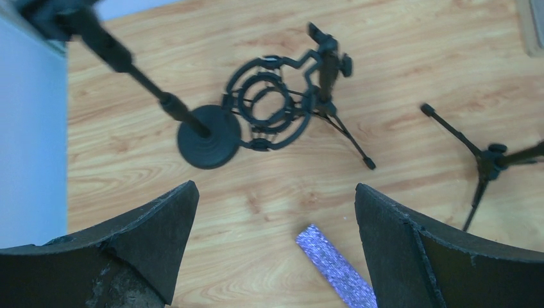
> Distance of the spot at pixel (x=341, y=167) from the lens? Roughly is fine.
43 cm
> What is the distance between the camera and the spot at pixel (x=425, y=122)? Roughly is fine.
43 cm
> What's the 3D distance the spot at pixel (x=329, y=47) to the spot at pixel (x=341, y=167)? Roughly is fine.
21 cm
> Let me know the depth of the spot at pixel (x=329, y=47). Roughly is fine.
26 cm
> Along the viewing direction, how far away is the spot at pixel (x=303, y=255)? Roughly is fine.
41 cm
